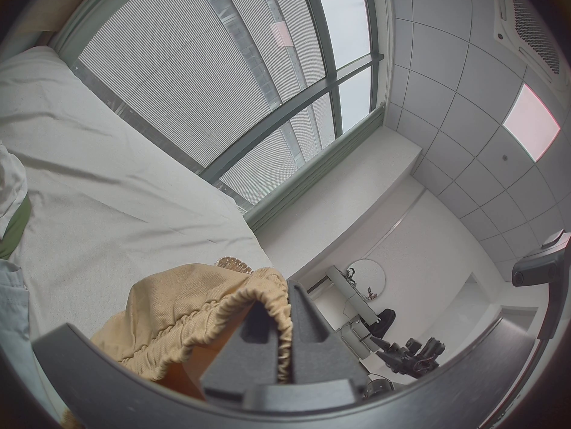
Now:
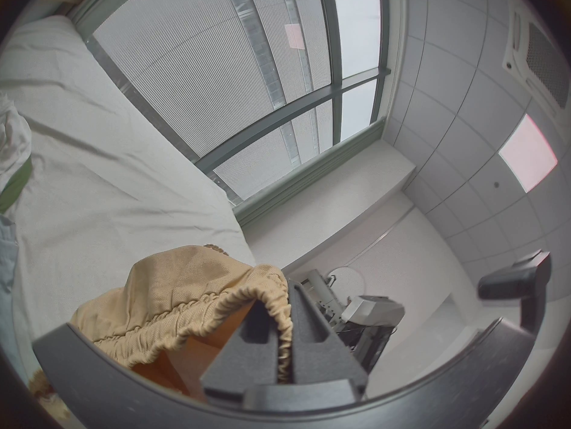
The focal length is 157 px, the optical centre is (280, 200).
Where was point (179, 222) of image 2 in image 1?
[191, 237]
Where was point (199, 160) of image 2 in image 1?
[203, 171]
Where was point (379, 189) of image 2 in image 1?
[388, 177]
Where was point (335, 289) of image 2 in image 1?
[355, 283]
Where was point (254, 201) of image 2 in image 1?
[264, 205]
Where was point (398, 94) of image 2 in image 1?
[394, 78]
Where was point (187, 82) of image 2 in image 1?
[181, 95]
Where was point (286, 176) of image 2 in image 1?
[292, 175]
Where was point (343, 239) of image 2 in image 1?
[357, 232]
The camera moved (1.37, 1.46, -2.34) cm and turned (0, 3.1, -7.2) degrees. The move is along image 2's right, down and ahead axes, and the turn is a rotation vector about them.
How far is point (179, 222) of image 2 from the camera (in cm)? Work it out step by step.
Match in image 1: (191, 237)
Lens distortion: too large to triangulate
Depth by eye ≈ 59.9 cm
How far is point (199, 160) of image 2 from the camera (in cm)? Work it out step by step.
Match in image 1: (203, 171)
Lens distortion: too large to triangulate
Depth by eye ≈ 135.8 cm
